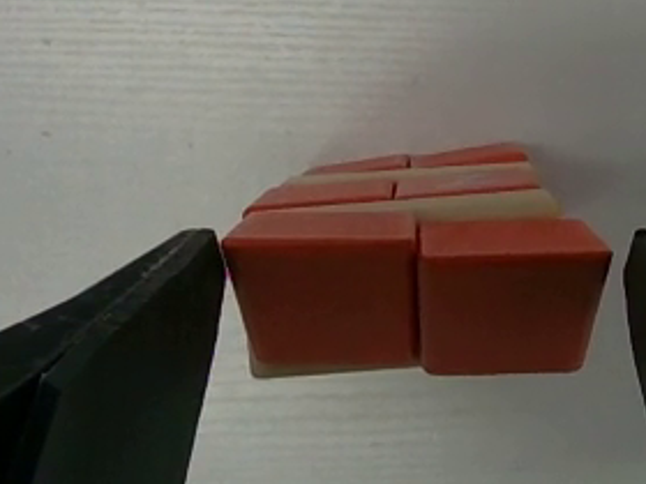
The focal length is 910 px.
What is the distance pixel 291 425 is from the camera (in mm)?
268

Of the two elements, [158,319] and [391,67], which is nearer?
[158,319]

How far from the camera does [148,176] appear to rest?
258mm

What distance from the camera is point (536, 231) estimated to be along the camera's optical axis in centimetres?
14.6

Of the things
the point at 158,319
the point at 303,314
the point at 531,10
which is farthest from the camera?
the point at 531,10

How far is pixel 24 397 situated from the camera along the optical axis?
0.286 feet

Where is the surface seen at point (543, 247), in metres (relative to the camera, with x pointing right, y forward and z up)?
(0.034, 0.138, -0.001)

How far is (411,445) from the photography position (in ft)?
0.870

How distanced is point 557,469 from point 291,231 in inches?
5.94

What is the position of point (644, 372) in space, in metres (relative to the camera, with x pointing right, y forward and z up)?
(0.048, 0.134, -0.019)

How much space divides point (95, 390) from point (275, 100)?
0.158 meters

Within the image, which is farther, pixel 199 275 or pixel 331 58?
pixel 331 58

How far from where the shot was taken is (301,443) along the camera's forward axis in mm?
269

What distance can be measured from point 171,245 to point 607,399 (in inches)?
6.29

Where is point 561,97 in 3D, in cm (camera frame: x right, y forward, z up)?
(6.5, 24.0, 3.9)

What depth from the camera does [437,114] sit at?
9.65 inches

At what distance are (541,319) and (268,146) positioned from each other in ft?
0.409

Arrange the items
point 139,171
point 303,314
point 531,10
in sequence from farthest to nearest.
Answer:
point 139,171
point 531,10
point 303,314

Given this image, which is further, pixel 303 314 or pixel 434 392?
pixel 434 392

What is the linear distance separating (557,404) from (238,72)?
128 mm

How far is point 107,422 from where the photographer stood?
0.105 m

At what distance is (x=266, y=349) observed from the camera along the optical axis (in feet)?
0.508

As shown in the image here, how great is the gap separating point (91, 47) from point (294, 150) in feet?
0.206
